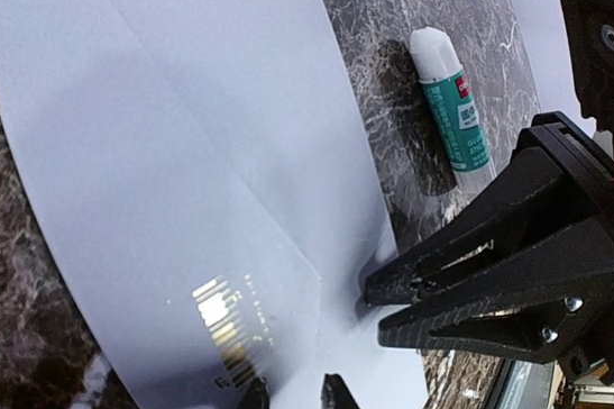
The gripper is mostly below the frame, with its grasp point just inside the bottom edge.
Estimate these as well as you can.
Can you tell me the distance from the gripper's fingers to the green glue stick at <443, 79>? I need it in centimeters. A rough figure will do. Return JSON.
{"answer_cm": 14}
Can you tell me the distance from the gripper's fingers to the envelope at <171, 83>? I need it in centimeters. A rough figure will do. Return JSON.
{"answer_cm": 8}
